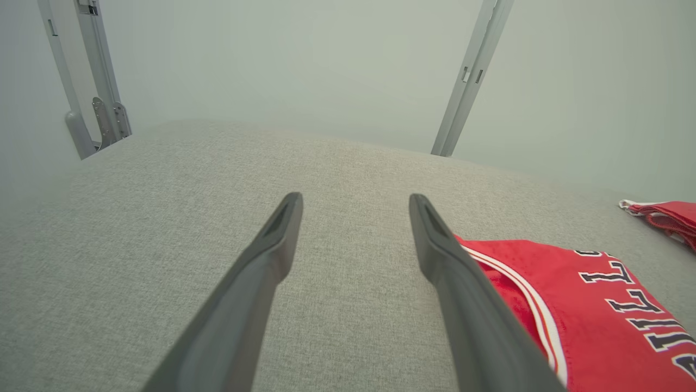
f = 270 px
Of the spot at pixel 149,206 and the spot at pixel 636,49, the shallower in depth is the spot at pixel 149,206.
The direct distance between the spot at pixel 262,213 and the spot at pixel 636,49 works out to one hundred one centimetres.
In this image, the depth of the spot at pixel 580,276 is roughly twenty-four centimetres.
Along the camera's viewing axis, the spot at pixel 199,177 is thirty-two centimetres out.
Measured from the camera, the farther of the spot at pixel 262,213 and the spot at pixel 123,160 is the spot at pixel 123,160.
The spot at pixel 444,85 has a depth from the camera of seventy-two centimetres.
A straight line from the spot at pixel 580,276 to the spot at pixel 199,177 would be forty-one centimetres long.
